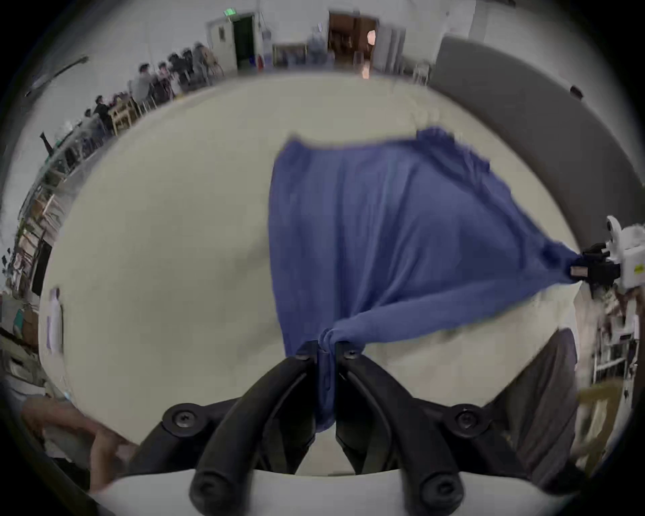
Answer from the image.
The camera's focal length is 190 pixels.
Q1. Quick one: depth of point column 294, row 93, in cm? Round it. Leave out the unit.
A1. 50

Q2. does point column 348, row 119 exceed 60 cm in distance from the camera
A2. No

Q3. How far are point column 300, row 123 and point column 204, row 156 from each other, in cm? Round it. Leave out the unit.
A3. 24

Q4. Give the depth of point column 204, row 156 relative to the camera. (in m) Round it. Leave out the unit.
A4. 0.33

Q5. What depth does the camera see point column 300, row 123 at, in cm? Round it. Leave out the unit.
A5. 38

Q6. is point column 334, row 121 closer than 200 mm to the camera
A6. No

